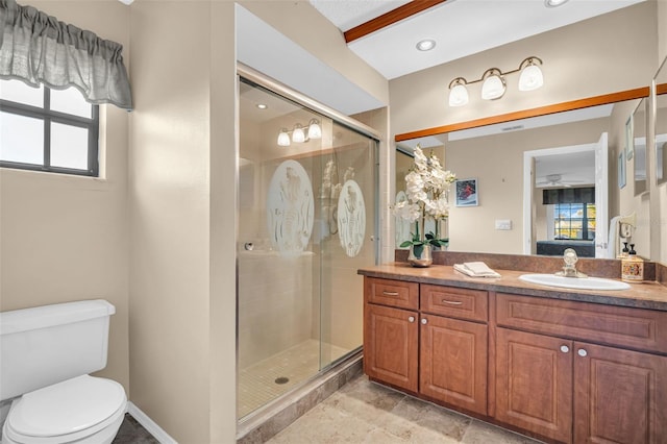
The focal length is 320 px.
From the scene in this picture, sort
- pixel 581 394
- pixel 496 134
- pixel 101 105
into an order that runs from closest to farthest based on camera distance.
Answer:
pixel 581 394 < pixel 101 105 < pixel 496 134

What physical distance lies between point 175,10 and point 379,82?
163 centimetres

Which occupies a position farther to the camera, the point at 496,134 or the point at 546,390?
the point at 496,134

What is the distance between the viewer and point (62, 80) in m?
1.67

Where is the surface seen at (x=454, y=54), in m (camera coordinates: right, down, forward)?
(0.93, -1.28, 2.41)

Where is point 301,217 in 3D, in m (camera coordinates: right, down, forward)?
(-0.22, -0.03, 2.22)

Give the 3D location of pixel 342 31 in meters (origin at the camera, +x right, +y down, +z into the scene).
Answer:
(0.06, -1.36, 2.26)

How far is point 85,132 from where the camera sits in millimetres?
1909

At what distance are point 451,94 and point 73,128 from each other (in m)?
2.55

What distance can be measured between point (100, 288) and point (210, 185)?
109 centimetres

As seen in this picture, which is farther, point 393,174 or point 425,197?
point 393,174

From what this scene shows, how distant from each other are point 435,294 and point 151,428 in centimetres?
179

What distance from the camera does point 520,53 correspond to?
2225 millimetres

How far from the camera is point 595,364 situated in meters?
1.49

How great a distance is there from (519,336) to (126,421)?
2.28 m

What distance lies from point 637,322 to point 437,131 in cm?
172

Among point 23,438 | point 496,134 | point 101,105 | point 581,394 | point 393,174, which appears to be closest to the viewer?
point 23,438

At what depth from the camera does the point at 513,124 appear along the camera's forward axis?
227 centimetres

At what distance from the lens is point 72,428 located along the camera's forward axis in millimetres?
1207

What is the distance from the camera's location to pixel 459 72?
2477 mm

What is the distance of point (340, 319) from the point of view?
8.81 feet

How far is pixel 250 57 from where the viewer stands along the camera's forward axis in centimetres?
207

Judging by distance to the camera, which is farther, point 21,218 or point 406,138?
point 406,138
